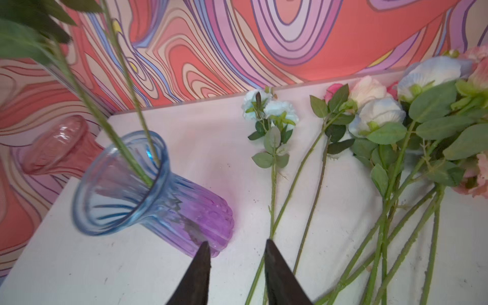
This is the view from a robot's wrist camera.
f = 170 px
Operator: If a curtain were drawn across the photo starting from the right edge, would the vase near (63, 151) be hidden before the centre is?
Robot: no
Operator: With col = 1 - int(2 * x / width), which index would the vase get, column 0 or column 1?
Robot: column 1
